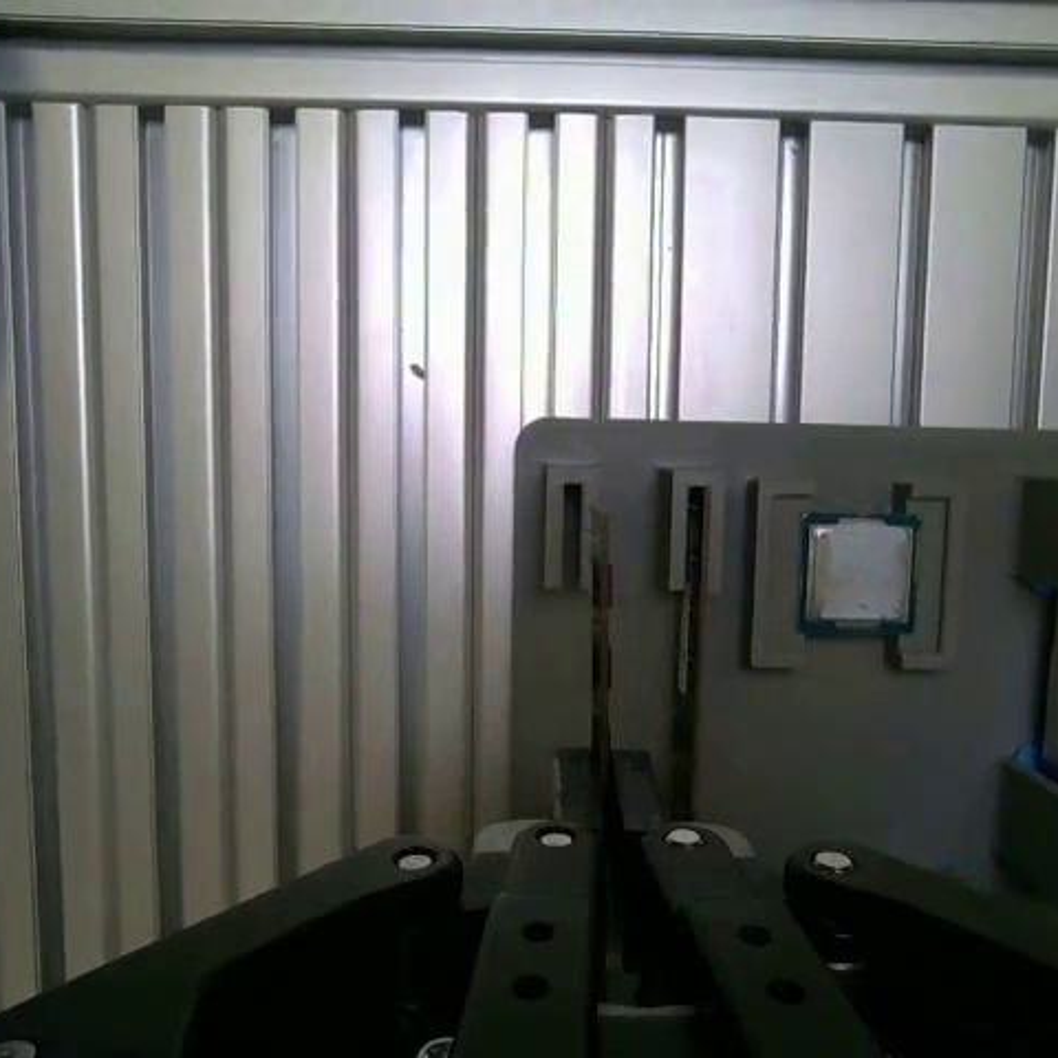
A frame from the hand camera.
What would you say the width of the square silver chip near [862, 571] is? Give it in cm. 3.5
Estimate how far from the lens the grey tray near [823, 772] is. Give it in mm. 280
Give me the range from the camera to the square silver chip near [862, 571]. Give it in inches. 10.3
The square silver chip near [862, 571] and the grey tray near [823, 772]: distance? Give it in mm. 68
